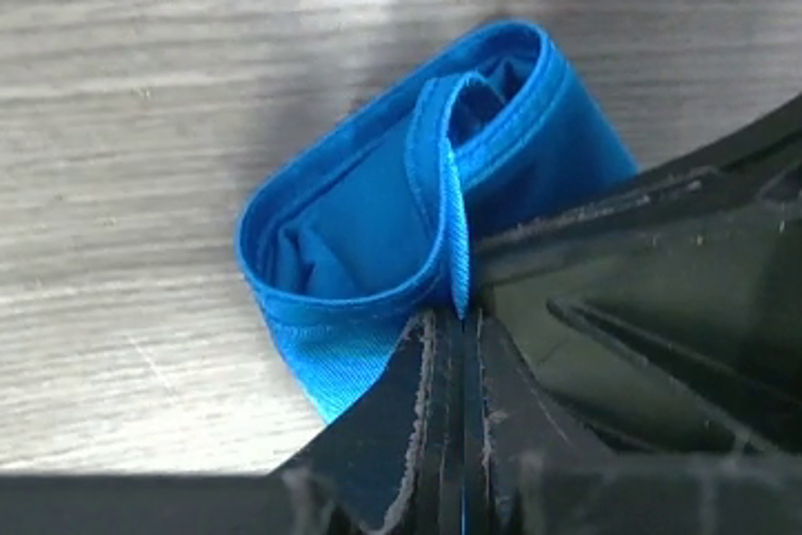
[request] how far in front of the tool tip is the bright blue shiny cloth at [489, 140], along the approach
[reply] Only counting the approach direction, the bright blue shiny cloth at [489, 140] is forward of the fingertip plane by 2.4 centimetres.
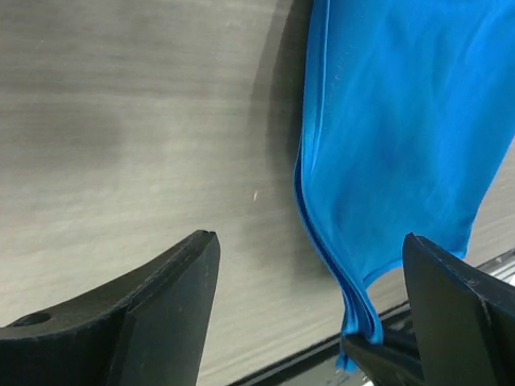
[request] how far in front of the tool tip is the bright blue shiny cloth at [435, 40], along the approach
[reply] Only counting the approach direction, the bright blue shiny cloth at [435, 40] is forward of the fingertip plane by 13.3 centimetres.
